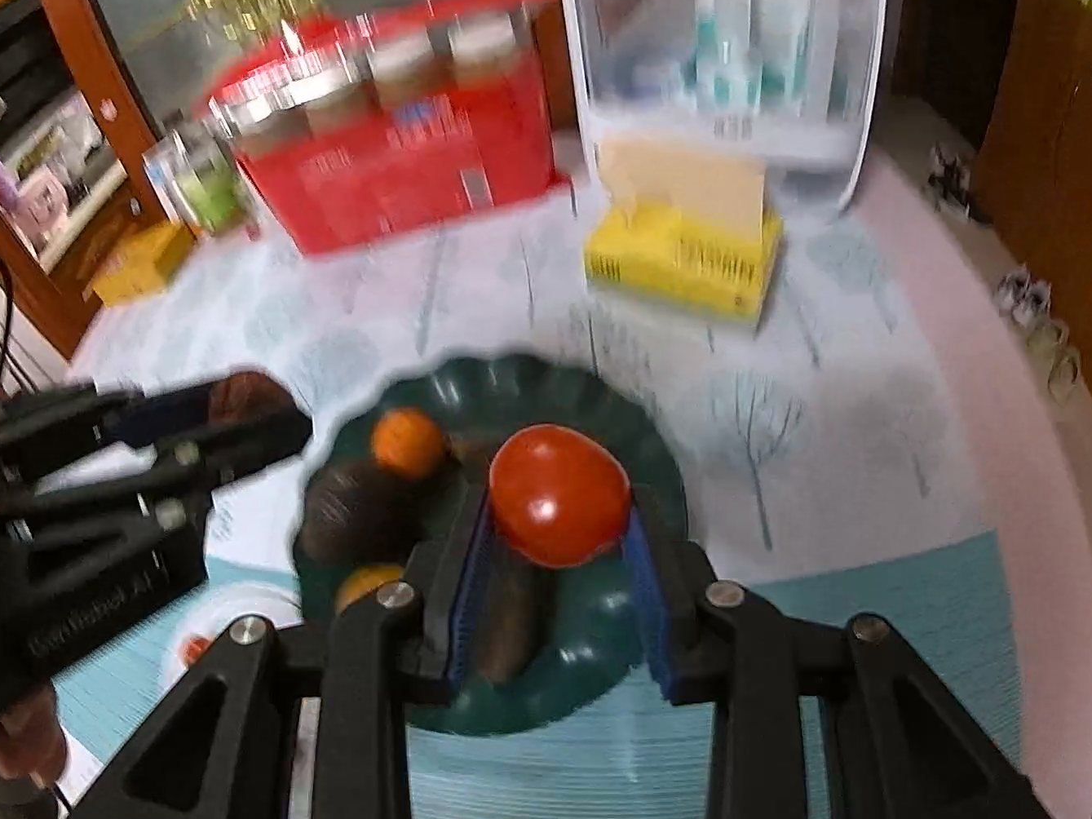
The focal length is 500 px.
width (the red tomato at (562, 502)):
3.2 cm
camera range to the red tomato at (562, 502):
10.5 cm
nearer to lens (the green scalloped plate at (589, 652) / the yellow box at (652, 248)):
The green scalloped plate
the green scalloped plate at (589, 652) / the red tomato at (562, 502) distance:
16.8 cm
